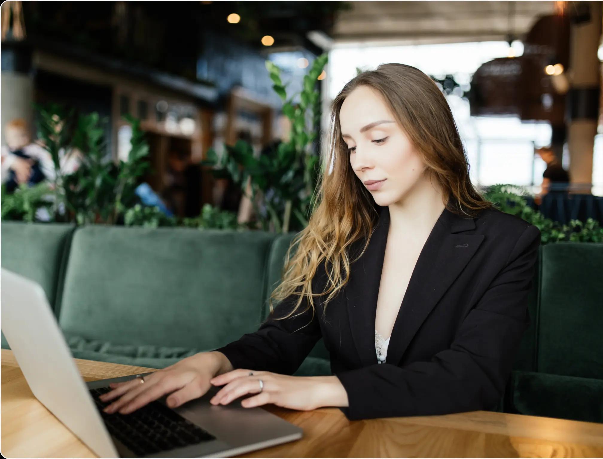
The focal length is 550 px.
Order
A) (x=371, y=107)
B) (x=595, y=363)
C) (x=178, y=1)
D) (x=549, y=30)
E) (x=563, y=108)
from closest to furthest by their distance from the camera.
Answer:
1. (x=371, y=107)
2. (x=595, y=363)
3. (x=549, y=30)
4. (x=563, y=108)
5. (x=178, y=1)

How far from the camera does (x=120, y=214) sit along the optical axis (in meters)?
2.94

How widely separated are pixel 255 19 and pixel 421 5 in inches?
161

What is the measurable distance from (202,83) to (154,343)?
26.7ft

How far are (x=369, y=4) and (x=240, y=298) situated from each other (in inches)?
352

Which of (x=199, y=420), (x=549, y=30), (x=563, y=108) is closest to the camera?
(x=199, y=420)

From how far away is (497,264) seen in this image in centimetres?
116

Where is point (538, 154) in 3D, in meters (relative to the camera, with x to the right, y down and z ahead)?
(2.90, -0.92, 6.70)

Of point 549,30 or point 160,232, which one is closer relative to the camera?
point 160,232

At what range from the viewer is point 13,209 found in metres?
2.71

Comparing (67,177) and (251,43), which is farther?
(251,43)

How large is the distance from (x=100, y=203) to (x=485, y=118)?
26.3 ft

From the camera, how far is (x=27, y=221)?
8.61 ft

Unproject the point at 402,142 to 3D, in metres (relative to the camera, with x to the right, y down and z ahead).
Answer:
(0.22, -0.19, 1.17)

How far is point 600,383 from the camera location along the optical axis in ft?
5.32

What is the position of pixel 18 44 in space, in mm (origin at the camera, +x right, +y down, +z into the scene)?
(-3174, -2076, 6145)

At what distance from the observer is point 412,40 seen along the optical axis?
12227 millimetres

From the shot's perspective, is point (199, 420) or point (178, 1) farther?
point (178, 1)

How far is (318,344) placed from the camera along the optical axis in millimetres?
1984

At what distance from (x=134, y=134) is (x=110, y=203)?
365 mm

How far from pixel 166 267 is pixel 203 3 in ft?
18.2

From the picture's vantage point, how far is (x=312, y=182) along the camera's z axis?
7.40 feet

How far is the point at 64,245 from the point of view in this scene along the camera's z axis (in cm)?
236
